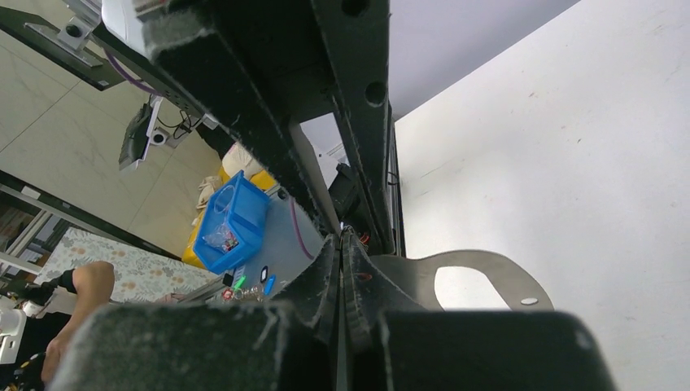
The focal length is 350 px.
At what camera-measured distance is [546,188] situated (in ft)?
1.45

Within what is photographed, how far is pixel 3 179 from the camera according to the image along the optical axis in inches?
84.25

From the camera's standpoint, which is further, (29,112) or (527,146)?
(29,112)

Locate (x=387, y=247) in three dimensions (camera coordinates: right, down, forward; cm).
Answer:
(2.0, 2.3, 16.8)

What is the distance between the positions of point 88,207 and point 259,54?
9.335 ft

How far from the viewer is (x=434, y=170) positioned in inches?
23.79

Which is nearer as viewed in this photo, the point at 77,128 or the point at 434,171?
the point at 434,171

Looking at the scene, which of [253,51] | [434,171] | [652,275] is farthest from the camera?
[434,171]

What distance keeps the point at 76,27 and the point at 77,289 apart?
62.8cm

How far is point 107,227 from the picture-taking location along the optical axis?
2428 millimetres

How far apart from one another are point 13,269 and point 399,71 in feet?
8.81

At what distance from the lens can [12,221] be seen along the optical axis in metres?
2.24

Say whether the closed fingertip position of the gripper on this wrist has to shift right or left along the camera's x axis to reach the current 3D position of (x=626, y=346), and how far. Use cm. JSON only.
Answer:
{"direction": "right", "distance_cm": 24.7}

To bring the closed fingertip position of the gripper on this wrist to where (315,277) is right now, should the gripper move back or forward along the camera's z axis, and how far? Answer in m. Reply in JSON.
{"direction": "back", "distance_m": 0.055}

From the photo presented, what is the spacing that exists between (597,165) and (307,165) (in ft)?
1.35

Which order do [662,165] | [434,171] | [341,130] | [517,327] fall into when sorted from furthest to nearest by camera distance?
1. [434,171]
2. [662,165]
3. [341,130]
4. [517,327]

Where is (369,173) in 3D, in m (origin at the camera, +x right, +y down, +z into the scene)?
(0.009, -0.010, 0.142)

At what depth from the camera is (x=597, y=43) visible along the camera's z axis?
1.677 feet

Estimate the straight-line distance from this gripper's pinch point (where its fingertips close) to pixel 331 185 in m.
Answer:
0.48

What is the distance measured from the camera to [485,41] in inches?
26.77

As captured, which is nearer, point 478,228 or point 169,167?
point 478,228

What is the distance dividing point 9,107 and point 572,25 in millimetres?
3030

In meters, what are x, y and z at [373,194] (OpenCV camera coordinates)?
(0.012, -0.002, 0.149)

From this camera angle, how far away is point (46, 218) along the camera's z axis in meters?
2.35

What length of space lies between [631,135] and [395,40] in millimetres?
452

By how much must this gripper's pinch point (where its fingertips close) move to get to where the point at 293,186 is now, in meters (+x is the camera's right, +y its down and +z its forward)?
(-0.020, -0.023, -0.009)

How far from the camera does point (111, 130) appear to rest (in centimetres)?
259.5
